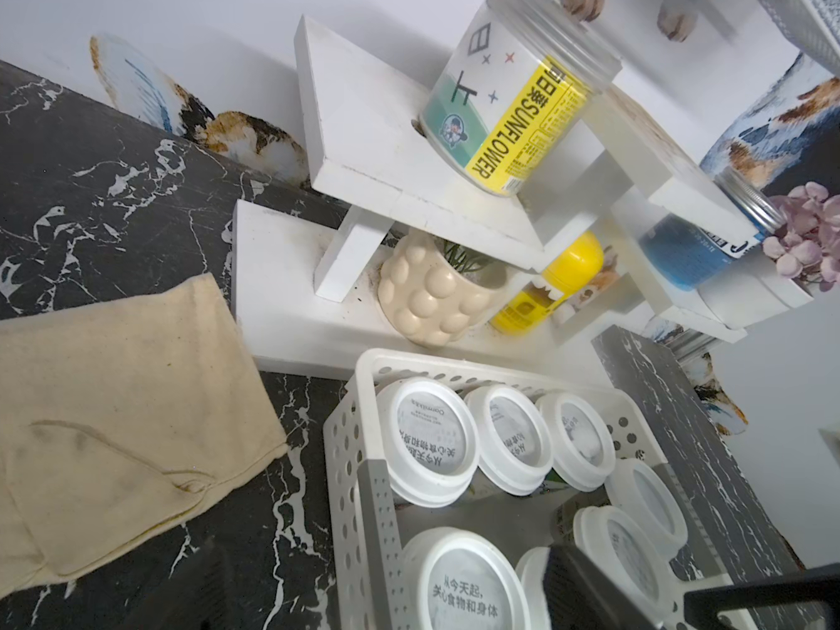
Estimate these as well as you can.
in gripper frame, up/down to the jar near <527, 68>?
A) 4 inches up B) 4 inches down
A)

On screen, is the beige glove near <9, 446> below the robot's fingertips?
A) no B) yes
A)

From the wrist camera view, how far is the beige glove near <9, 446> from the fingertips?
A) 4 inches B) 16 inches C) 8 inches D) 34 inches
C)

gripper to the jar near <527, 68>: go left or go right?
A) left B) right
B)

